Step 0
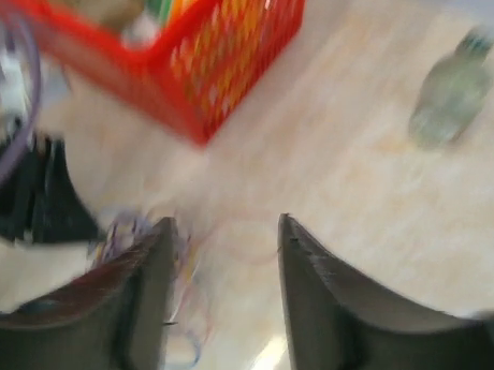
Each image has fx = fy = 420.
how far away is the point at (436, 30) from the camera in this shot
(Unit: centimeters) approx. 61.2 cm
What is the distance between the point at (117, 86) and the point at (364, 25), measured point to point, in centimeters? approx. 38.0 cm
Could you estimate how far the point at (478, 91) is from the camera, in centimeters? approx. 42.8 cm
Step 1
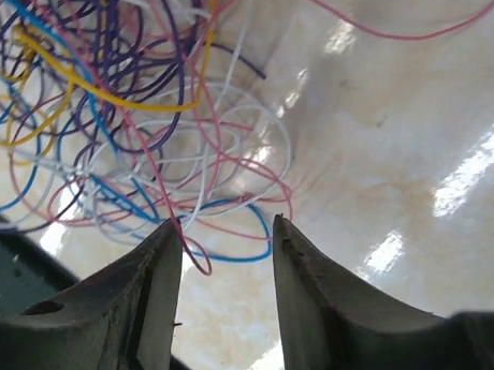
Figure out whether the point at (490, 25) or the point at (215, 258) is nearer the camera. the point at (490, 25)
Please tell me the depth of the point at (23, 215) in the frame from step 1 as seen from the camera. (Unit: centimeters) approx. 26.9 cm
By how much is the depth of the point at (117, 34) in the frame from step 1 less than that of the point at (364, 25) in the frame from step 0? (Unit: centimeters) 43.3 cm
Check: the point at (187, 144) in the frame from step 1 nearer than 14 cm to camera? nope
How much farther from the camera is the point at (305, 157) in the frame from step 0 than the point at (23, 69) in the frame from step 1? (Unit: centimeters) 33.0 cm
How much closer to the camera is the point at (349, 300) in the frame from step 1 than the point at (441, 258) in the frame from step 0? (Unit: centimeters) 40.1 cm
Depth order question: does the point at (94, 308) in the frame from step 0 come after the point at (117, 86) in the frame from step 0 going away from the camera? nope
